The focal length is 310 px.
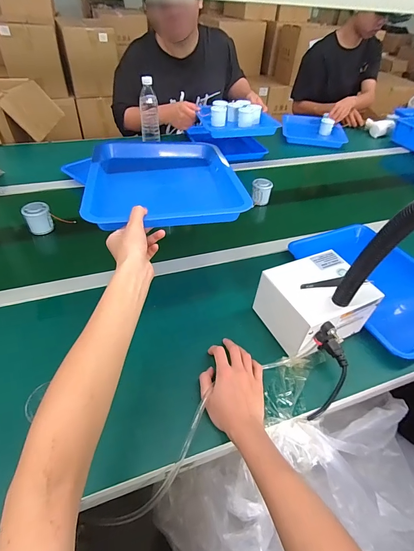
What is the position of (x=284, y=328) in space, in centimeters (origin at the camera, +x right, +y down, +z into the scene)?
(12.9, 8.8, 51.0)

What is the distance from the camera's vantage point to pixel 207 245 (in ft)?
3.332

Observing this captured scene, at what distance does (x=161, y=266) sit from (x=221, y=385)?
1.048 feet

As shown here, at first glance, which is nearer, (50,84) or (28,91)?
(28,91)

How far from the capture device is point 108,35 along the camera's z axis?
214.6 centimetres

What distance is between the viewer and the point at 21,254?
973mm

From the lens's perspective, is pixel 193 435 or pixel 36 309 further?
pixel 36 309

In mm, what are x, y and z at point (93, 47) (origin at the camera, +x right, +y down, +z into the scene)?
(-797, -1599, 2140)

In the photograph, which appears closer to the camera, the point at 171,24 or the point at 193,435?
the point at 193,435

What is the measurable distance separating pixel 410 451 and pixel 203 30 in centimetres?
145.1

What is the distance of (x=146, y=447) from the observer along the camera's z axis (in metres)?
0.454

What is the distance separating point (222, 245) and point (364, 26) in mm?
1295

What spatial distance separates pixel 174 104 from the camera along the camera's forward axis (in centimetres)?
112.1

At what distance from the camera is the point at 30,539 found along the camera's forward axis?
20.2 centimetres

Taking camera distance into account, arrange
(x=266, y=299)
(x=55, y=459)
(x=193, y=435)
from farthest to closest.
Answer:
(x=266, y=299), (x=193, y=435), (x=55, y=459)

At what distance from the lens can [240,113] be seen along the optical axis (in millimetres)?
1090

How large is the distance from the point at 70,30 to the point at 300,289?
8.152 ft

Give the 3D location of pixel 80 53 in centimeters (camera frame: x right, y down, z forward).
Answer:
(-88.0, -154.2, 212.5)

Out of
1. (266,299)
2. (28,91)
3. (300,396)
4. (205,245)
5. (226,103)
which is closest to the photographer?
(300,396)

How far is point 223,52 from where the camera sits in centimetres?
119.7

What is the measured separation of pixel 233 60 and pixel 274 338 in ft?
4.014

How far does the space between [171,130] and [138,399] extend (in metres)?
1.129

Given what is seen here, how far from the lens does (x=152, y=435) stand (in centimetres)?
46.6
